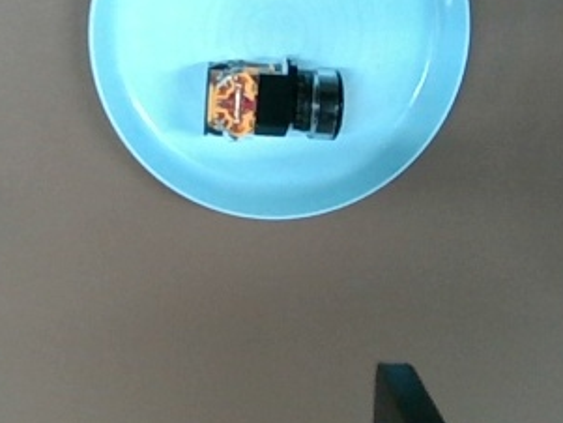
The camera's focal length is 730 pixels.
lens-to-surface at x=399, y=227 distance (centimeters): 41.2
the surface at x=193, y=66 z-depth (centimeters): 36.1
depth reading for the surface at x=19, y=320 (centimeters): 40.8
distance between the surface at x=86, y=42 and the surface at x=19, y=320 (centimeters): 16.5
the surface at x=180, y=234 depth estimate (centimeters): 40.0
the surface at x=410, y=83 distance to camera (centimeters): 37.5
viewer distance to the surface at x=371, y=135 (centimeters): 38.3
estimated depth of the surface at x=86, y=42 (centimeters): 35.6
